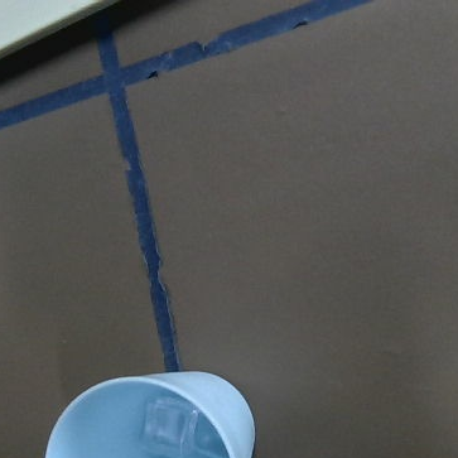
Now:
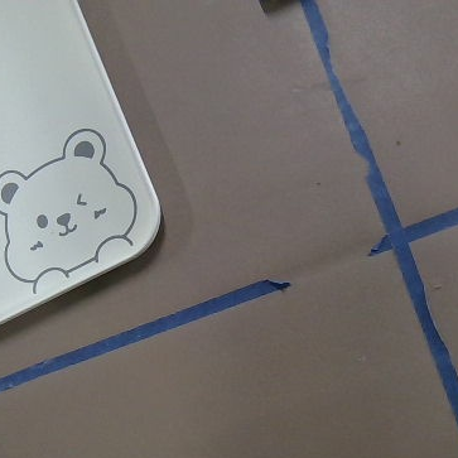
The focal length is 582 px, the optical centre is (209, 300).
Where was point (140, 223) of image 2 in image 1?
out of view
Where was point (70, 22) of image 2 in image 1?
out of view
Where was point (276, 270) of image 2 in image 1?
out of view
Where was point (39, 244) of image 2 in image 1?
out of view
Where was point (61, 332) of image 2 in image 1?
out of view
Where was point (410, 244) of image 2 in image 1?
out of view
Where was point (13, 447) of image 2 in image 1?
[302, 117]
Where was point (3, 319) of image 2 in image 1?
out of view
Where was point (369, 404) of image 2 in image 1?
out of view
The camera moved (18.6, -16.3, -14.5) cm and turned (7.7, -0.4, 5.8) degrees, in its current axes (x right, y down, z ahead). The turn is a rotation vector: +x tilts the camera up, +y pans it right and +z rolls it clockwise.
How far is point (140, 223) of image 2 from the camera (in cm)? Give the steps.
Match in image 1: out of view, so can't triangulate
Depth ≈ 41.5 cm
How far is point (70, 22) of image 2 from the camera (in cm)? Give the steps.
Match in image 1: out of view, so can't triangulate
Depth ≈ 44.2 cm
